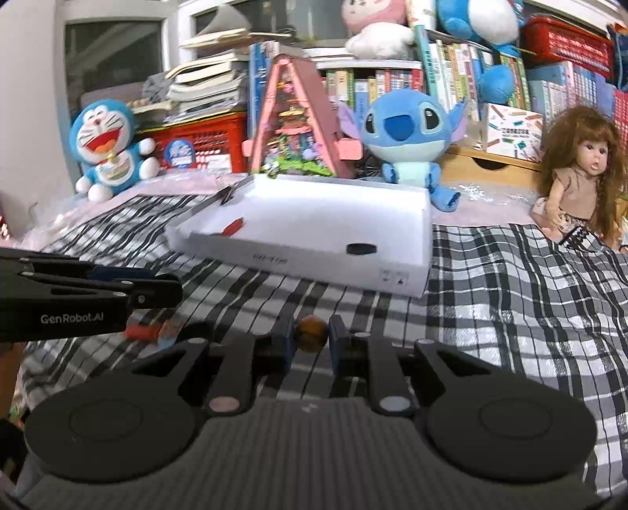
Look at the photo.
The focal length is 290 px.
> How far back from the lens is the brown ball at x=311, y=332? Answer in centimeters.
12.6
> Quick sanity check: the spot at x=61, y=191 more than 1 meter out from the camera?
no
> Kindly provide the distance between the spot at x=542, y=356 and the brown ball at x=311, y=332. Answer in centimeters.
20.7
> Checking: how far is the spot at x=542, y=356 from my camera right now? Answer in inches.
6.9
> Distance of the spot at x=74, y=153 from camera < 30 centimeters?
no
